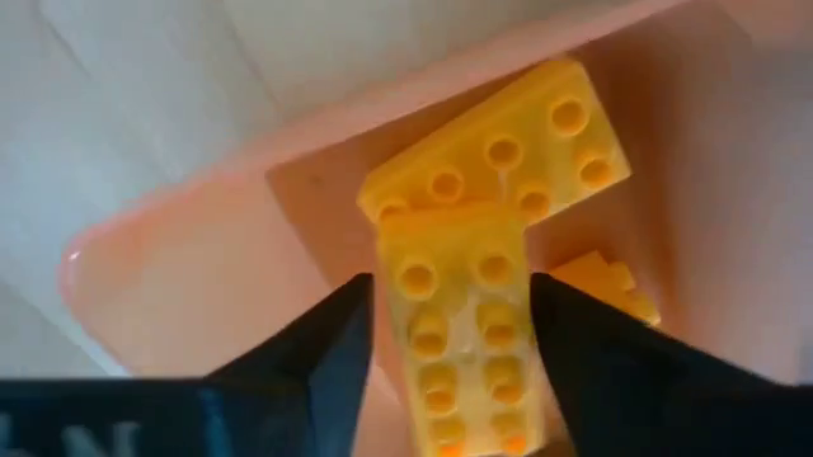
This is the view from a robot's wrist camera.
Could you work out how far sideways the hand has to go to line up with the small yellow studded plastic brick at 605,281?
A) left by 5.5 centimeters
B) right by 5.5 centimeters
B)

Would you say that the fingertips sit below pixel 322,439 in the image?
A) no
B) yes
A)

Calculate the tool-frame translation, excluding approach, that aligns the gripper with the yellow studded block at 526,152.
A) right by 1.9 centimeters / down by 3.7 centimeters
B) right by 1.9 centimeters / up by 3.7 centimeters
B)

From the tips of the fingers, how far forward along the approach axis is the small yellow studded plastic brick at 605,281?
2.7 centimeters.

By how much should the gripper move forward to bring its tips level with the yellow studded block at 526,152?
0.9 centimeters.

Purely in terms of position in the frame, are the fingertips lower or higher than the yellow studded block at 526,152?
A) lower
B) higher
A)

